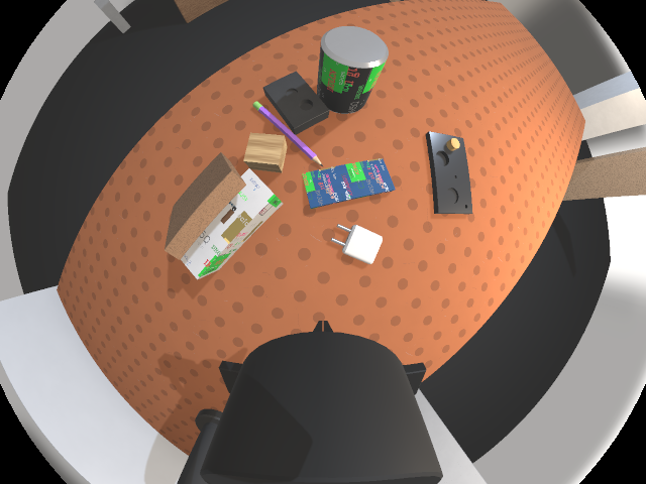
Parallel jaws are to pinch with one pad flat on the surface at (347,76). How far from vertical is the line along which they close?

90 degrees

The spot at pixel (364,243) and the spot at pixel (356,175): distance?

0.09 m

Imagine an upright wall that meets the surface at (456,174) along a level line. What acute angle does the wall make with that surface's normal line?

0 degrees

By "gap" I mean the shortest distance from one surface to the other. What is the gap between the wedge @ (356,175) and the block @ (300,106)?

0.06 m

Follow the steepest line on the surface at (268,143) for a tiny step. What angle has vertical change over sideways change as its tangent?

0 degrees

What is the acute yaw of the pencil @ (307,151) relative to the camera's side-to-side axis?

46 degrees

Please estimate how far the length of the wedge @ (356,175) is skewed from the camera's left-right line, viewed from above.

14 degrees

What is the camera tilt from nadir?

5 degrees

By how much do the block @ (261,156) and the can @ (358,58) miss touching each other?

0.08 m

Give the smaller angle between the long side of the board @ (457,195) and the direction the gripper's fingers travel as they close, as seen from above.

87 degrees

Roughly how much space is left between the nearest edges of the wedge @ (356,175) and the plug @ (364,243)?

0.03 m

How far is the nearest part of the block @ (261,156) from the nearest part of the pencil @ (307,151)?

0.01 m

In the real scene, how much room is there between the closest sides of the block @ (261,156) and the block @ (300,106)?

0.02 m

